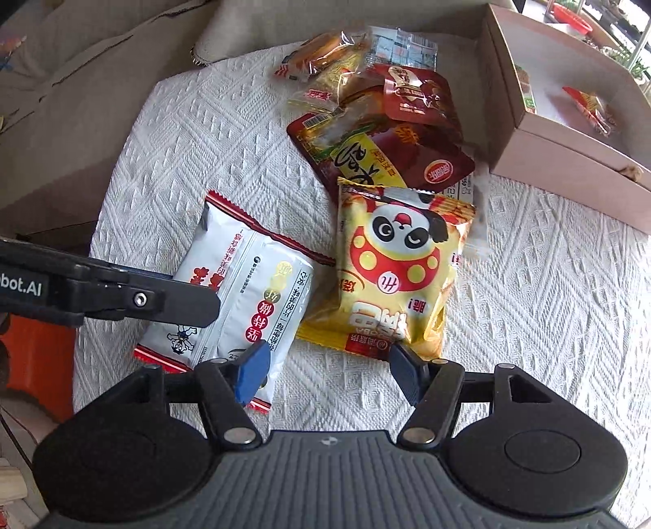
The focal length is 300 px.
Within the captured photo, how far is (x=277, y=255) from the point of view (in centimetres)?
16.4

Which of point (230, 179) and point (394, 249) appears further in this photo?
point (230, 179)

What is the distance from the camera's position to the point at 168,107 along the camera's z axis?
26.8 centimetres

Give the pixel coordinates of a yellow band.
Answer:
[379,151]

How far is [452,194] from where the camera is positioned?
0.188 m

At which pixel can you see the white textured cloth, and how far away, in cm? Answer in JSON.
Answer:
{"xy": [171, 134], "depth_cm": 25.2}

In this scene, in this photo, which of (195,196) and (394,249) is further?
(195,196)

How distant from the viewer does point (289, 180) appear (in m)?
0.217

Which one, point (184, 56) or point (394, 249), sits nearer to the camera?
point (394, 249)

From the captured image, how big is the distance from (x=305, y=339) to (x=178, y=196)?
16.3 centimetres

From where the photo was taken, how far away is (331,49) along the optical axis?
0.221 meters

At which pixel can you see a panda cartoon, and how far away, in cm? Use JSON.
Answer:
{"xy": [401, 265], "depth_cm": 15.9}

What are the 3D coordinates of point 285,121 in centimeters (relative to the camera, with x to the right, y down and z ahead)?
(-3.9, -13.4, 23.6)

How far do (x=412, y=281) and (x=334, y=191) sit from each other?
0.289 feet

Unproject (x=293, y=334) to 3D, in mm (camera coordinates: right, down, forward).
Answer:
(-21, 33, 171)

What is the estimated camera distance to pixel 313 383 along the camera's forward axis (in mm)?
175

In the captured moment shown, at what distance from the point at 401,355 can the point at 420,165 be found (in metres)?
0.135

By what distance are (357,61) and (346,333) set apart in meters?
0.231

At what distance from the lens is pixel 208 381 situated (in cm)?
7.9

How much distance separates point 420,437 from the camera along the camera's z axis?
0.184ft
